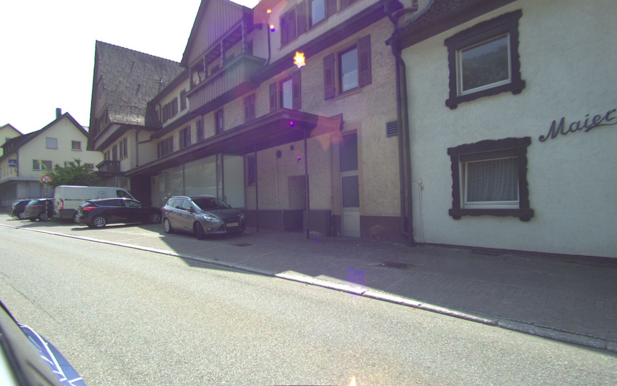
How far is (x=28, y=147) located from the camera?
38072 mm

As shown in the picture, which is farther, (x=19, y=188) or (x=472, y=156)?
(x=19, y=188)

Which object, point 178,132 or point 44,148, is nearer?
point 178,132

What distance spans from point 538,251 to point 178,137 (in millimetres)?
21111

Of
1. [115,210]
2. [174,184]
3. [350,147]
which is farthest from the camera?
[174,184]

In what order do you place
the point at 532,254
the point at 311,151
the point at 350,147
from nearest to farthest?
the point at 532,254
the point at 350,147
the point at 311,151

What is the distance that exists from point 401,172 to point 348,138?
2.57 metres

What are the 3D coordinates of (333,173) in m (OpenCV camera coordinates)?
(1.01, -0.59, 10.80)

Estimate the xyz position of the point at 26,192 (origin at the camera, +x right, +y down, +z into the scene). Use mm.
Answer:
(-32580, 84, 37620)

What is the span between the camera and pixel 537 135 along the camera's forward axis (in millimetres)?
6545

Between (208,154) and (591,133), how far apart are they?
526 inches

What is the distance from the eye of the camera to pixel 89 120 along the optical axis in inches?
1236

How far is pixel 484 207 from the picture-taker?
729cm

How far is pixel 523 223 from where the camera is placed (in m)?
6.75

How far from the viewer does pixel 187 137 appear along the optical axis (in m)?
20.6

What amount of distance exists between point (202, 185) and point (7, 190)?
40.4 meters

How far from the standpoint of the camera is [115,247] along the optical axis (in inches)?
398

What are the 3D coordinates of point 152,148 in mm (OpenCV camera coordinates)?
(-12034, -3391, 25483)

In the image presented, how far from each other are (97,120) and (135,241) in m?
26.4

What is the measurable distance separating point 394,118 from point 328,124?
2.08 m

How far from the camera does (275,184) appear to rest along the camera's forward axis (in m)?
13.3

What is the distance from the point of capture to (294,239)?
1034 centimetres
